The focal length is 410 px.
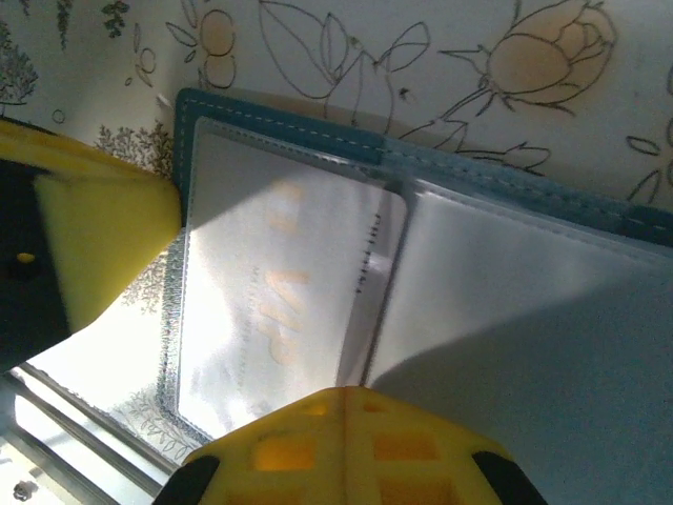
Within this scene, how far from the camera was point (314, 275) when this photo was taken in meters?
0.096

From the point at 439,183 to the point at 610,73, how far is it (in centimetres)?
3.3

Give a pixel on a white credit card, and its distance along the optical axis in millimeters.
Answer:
(274, 285), 103 millimeters

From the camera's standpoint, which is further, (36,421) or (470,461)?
(36,421)

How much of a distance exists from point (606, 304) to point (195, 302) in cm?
10.3

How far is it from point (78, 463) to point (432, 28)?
0.226 metres

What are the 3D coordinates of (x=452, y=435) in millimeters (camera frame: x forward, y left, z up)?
(68, -19, -31)

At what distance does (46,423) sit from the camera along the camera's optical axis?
191 millimetres

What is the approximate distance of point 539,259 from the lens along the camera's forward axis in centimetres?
7.5

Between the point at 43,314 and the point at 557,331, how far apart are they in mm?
101

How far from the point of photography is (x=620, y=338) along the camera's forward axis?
0.235ft

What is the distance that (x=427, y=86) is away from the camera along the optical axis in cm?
7.9

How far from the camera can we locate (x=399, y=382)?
94 millimetres

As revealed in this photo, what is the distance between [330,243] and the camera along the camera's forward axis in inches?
3.64

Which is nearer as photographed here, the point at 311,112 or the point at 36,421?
the point at 311,112

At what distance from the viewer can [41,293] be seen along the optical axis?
0.081 m

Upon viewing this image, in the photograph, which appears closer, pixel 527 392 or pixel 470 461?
pixel 470 461

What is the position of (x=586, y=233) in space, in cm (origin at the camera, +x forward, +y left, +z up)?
(7.1, -4.3, 0.3)
